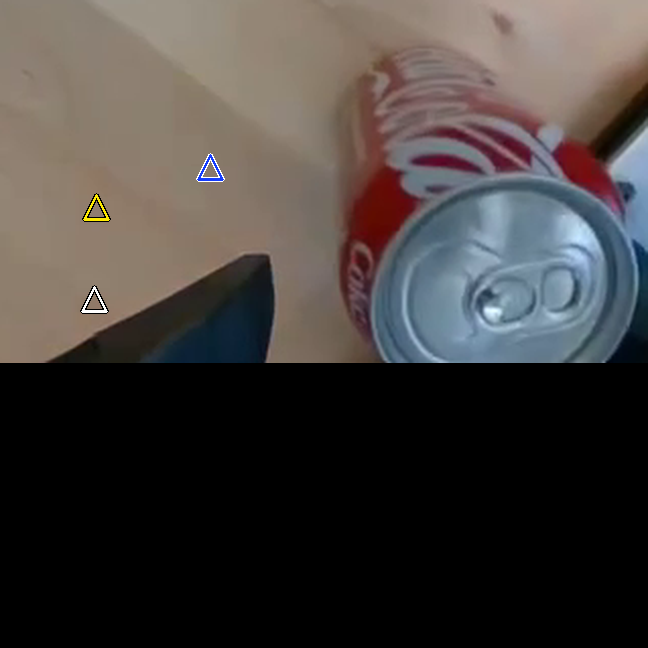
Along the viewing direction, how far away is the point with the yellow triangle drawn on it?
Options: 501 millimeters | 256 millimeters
256 millimeters
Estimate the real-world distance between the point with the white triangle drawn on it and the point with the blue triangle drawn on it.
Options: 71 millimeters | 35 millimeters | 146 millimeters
71 millimeters
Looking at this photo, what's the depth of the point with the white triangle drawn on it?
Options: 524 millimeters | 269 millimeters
269 millimeters
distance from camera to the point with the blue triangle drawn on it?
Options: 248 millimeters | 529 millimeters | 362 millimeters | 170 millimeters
248 millimeters
